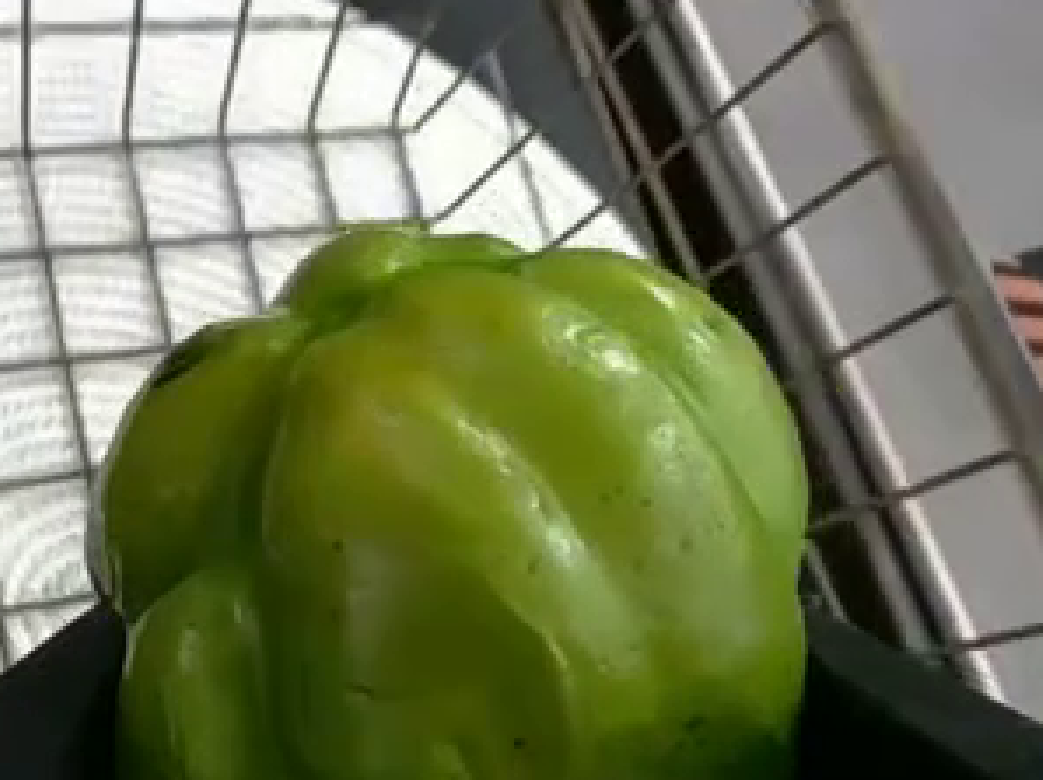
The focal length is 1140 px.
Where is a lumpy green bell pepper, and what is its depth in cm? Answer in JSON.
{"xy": [456, 652], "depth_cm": 7.6}
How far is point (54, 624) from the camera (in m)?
0.244
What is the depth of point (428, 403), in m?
0.078
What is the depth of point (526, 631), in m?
0.075
